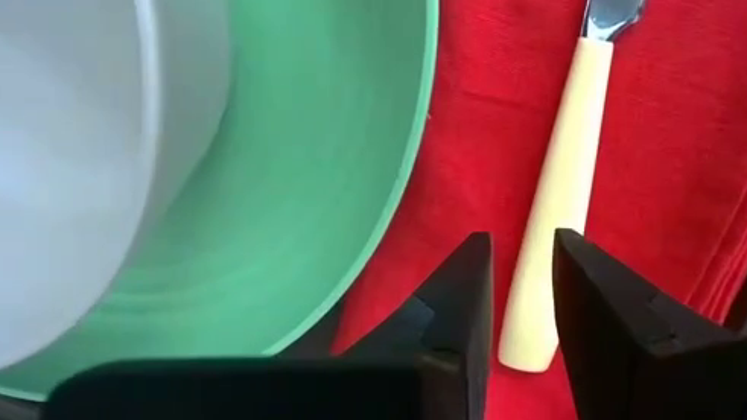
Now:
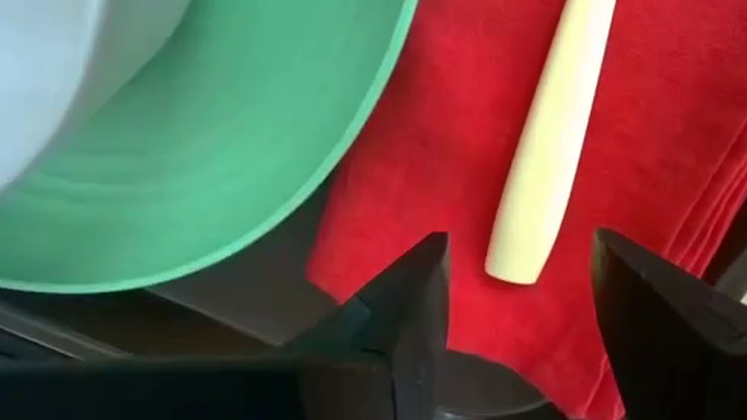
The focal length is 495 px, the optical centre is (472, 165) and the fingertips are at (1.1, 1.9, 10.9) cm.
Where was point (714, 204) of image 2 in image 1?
[713, 290]
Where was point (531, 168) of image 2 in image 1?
[535, 261]
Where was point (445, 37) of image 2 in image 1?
[451, 150]
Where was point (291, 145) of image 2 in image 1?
[317, 246]
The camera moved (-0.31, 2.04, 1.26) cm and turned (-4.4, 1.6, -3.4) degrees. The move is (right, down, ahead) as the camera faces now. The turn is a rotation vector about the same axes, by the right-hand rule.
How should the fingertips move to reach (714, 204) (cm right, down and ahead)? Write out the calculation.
Same point in image 1: (713, 290)
Lens distortion: small
Without the rotation = (713, 290) rotated by (4.4, -1.6, 3.4) degrees = (686, 262)
Disparity in y = 262 - 204 = 58 px
Pixels from centre = 262 - 165 = 97 px
Depth = (focal length * move down - pixels from centre * move ahead) / disparity = (495 * 2.04 - 97 * 1.26) / 58 = (1009.8 - 122.22) / 58 = 887.58 / 58 = 15.3 cm
Right of the camera = (x - centre x) * depth / focal length = (714 - 472) * 15.3 / 495 = 7.5 cm
Down from the camera = (y - centre y) * depth / focal length = (204 - 165) * 15.3 / 495 = 1.2 cm
From the fingertips = (right, down, depth) - fingertips = (7.5, 1.2, 15.3) - (1.1, 1.9, 10.9) = (6.4, -0.7, 4.4) cm
Between the fingers? no
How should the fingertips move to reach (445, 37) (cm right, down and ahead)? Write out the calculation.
Same point in image 1: (451, 150)
Lens distortion: small
Without the rotation = (451, 150) rotated by (4.4, -1.6, 3.4) degrees = (439, 110)
Disparity in y = 110 - 37 = 73 px
Pixels from centre = 110 - 165 = -55 px
Depth = (focal length * move down - pixels from centre * move ahead) / disparity = (495 * 2.04 - (-55) * 1.26) / 73 = (1009.8 - (-69.3)) / 73 = 1079.1 / 73 = 14.8 cm
Right of the camera = (x - centre x) * depth / focal length = (445 - 472) * 14.8 / 495 = -0.8 cm
Down from the camera = (y - centre y) * depth / focal length = (37 - 165) * 14.8 / 495 = -3.8 cm
From the fingertips = (right, down, depth) - fingertips = (-0.8, -3.8, 14.8) - (1.1, 1.9, 10.9) = (-1.9, -5.7, 3.9) cm
Between the fingers? no
